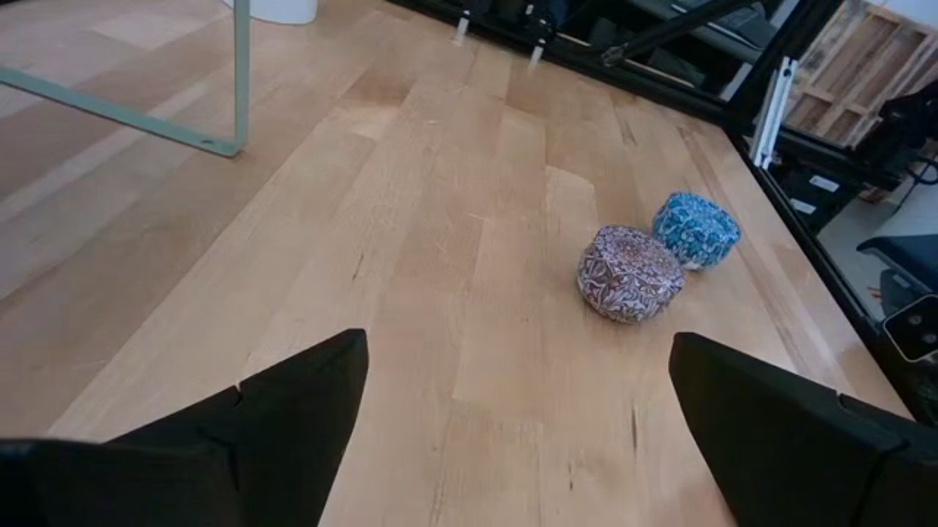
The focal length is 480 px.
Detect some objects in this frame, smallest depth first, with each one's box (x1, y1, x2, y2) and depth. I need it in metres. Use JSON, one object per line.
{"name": "brown patterned hacky sack", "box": [577, 225, 684, 324], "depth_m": 0.290}
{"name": "blue patterned hacky sack", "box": [652, 192, 742, 269], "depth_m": 0.366}
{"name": "wooden pallet", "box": [786, 1, 938, 146], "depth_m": 3.647}

